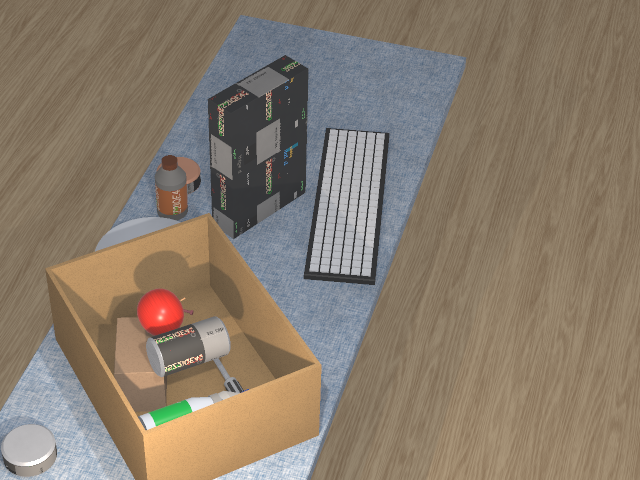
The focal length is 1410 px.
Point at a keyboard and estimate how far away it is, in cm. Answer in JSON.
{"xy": [348, 207], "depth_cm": 269.4}
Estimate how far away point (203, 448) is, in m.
2.17
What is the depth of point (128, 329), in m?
2.33
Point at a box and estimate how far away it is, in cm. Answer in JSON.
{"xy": [137, 368], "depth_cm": 226.5}
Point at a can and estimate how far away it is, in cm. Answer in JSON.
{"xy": [29, 450], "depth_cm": 221.8}
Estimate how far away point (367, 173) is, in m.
2.77
